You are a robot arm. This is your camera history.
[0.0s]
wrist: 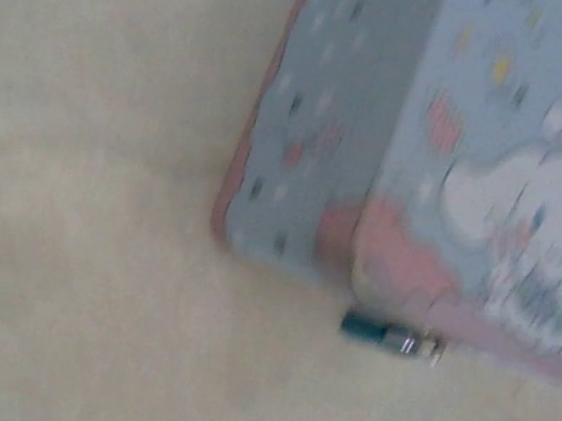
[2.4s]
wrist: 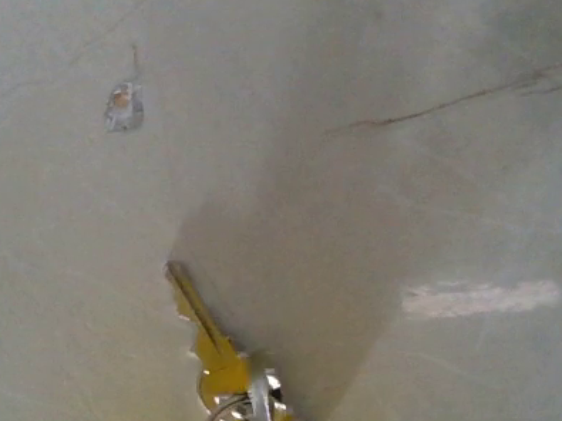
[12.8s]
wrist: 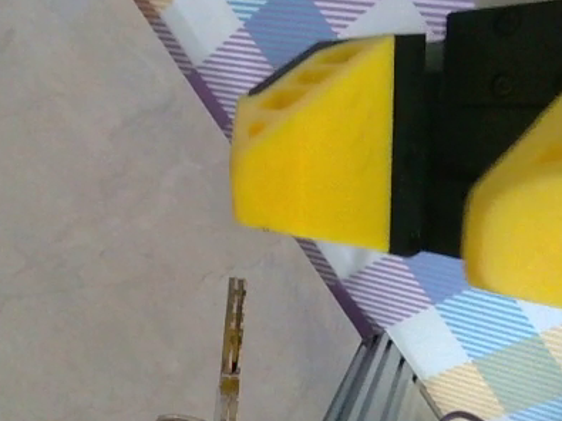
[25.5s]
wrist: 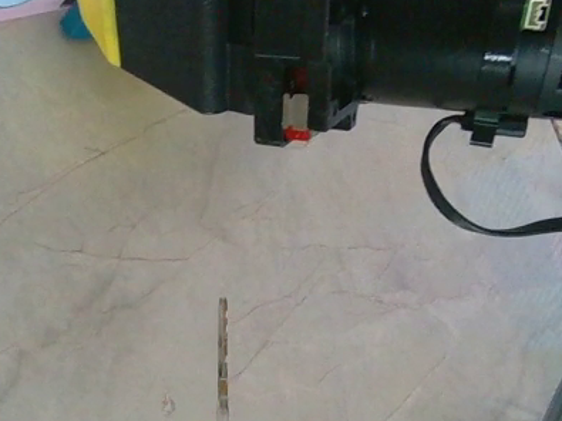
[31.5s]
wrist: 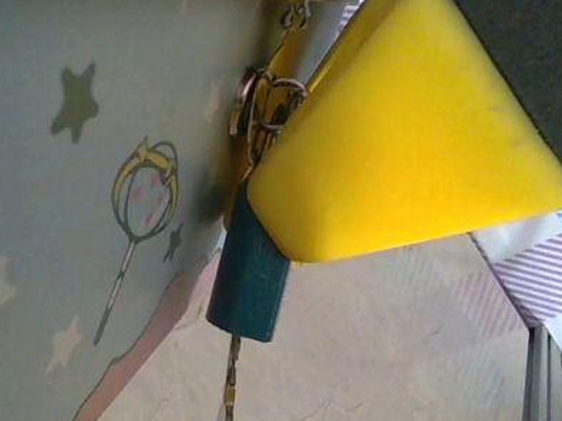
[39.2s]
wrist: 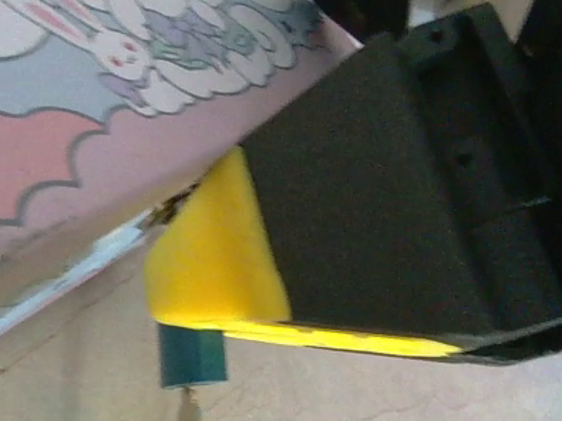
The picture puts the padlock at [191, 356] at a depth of 0.118 m.
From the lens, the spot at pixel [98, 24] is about 0.098 m away.
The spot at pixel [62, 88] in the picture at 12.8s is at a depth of 0.492 m.
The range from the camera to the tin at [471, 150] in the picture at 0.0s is 0.162 m.
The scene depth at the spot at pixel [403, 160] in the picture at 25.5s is 0.370 m.
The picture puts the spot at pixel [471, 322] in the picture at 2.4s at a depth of 0.090 m.
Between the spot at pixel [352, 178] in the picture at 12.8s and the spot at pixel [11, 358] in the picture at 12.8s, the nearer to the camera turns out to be the spot at pixel [352, 178] in the picture at 12.8s.
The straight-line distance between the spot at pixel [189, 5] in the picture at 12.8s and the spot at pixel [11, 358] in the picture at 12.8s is 0.570 m.
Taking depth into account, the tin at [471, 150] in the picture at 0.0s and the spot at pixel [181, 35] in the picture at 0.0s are 0.099 m apart.
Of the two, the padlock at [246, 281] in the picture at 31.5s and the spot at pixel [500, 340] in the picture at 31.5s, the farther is the spot at pixel [500, 340] in the picture at 31.5s.
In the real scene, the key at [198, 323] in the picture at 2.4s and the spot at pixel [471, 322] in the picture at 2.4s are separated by 0.043 m, point to point.
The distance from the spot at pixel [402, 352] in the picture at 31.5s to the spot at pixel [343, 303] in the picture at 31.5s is 0.061 m.
